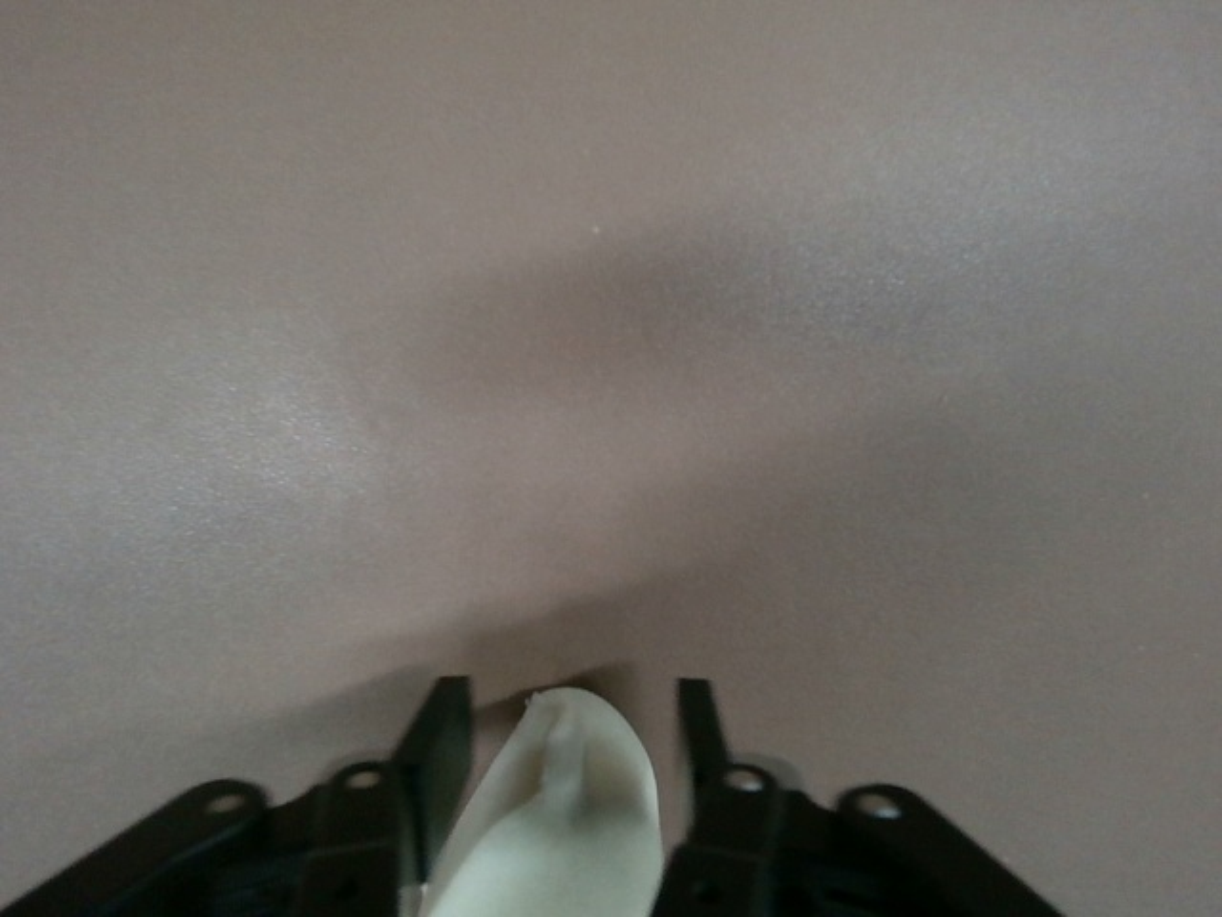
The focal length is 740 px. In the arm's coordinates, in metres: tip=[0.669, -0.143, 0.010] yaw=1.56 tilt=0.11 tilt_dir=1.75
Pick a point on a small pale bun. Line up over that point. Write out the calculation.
Small pale bun: at (560, 812)
Going straight down, the gripper lands at: (570, 746)
Offset right in the image ≈ -0.003 m
Offset up in the image ≈ -0.005 m
Image right, in the arm's axes = (cos(yaw), sin(yaw)) = (cos(1.56), sin(1.56)) = (0.011, 1.000)
Image up, in the arm's axes = (-sin(yaw), cos(yaw)) = (-1.000, 0.011)
Move = offset right · image right + offset up · image up = -0.003 · (0.011, 1.000) + (-0.005) · (-1.000, 0.011) = (0.005, -0.003) m
New position = tip + move = (0.669, -0.143) + (0.005, -0.003) = (0.674, -0.146) m
Length of the move = √(0.005² + (-0.003)²) = 0.006 m
Already lined up (within 0.02 m)? 0.006 < 0.02, so yes
